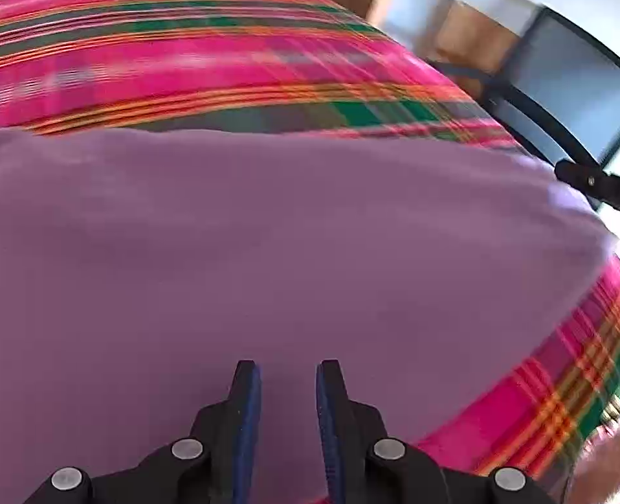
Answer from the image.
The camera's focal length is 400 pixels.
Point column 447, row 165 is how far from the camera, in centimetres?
26.8 cm.
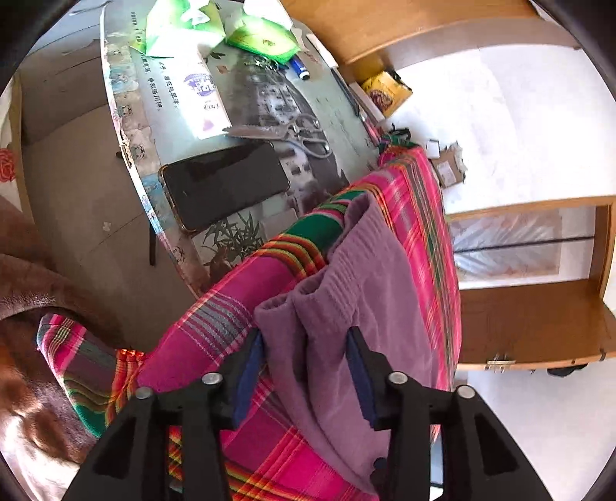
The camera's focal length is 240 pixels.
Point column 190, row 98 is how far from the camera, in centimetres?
20.1 cm.
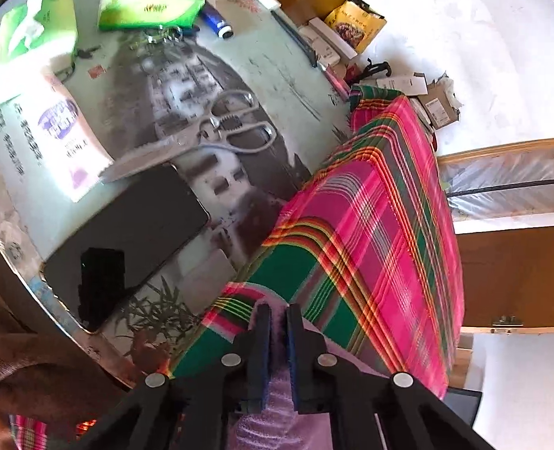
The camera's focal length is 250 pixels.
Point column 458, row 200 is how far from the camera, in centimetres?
148.5 cm.
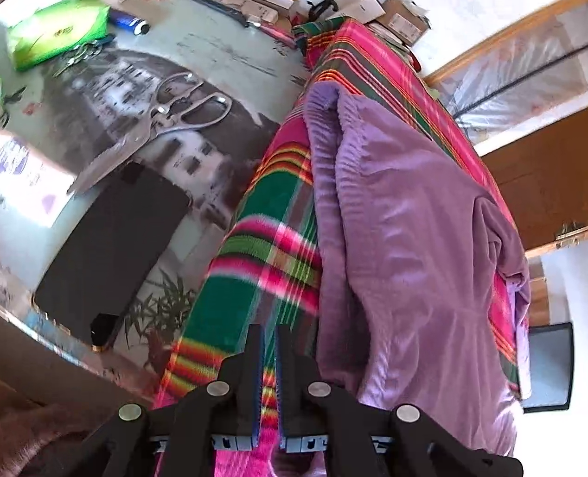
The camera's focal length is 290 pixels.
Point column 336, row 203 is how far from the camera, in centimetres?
17.9 cm.
